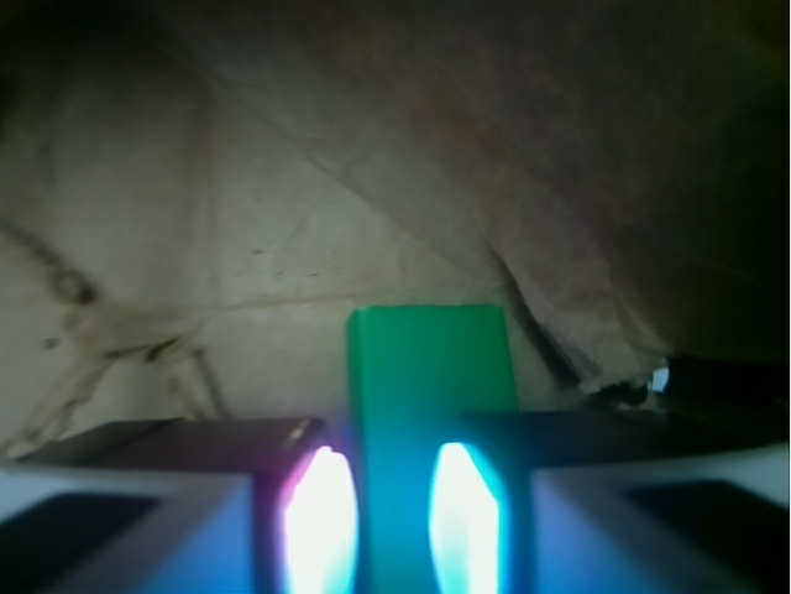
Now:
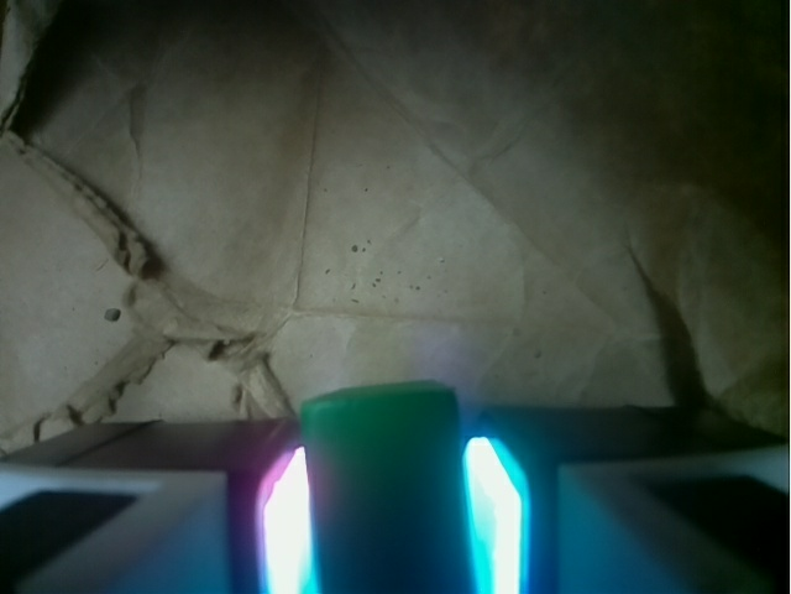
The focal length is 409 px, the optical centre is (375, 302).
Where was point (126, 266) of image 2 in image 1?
[61, 298]
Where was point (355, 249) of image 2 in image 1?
[257, 252]
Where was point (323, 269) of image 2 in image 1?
[233, 272]
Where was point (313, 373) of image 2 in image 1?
[239, 358]
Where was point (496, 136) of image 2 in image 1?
[358, 144]
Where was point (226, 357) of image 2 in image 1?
[160, 357]
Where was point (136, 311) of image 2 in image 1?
[76, 335]
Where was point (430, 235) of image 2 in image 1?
[318, 232]
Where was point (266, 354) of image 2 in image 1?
[193, 349]
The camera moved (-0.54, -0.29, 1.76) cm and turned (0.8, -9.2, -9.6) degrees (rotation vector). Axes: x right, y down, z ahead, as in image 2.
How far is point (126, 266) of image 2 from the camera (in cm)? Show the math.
In image 1: (61, 298)
Lens distortion: too large to triangulate
Depth by eye ≈ 6.6 cm
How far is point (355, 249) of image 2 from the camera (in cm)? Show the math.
In image 1: (257, 252)
Lens distortion: small
Corrected for the turn = (257, 252) rotated by (-0.8, 9.2, 9.6) degrees = (334, 246)
Parallax in x = 334 - 355 = -21 px
Pixels from centre = 334 - 375 = -41 px
Depth = (focal length * move right - pixels from centre * move ahead) / parallax = (409 * (-0.54) - (-41) * 1.76) / (-21) = (-220.86 - (-72.16)) / (-21) = -148.7 / (-21) = 7.1 cm
